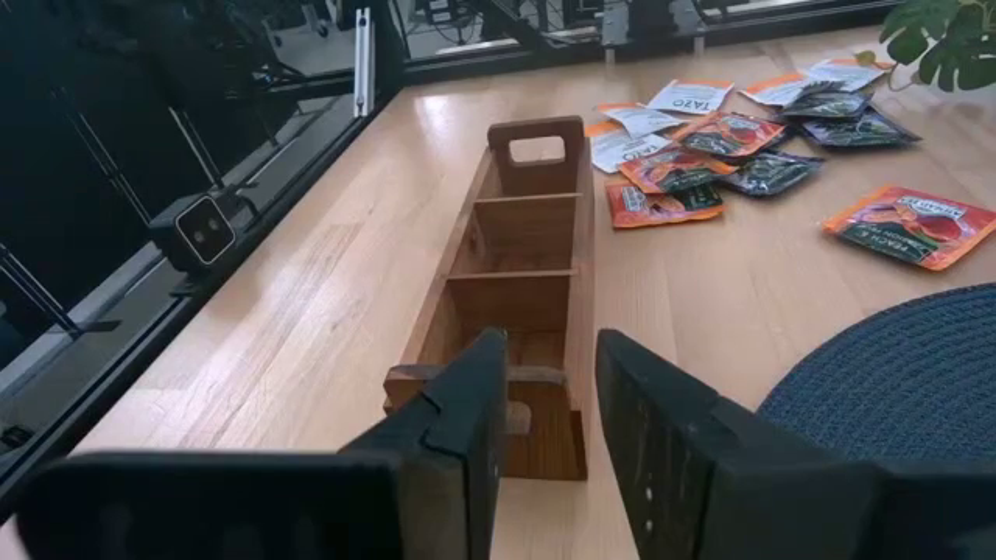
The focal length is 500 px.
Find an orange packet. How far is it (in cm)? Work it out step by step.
Position in the image: (638, 209)
Edge pixels: (609, 203), (721, 203)
Span in pixels = 721 − 609 = 112 px
Actual span ≈ 7.6 cm
Depth = focal length × actual span ÷ span in pixels = 500 × 7.6 ÷ 112 = 33.9 cm
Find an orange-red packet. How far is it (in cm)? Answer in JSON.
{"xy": [911, 224], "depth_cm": 29.6}
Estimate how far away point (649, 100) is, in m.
0.51
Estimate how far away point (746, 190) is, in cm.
35.1
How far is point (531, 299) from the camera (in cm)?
25.4
